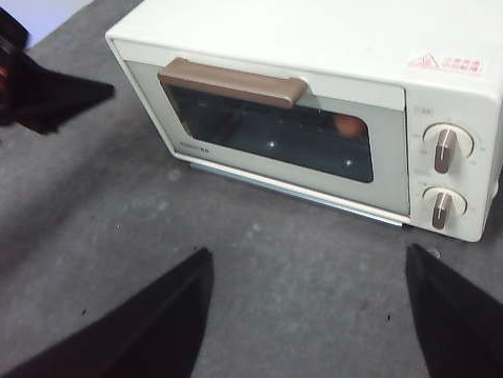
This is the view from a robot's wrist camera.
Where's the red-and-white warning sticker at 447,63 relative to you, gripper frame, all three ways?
0.098 m right, 0.006 m up, 0.230 m forward
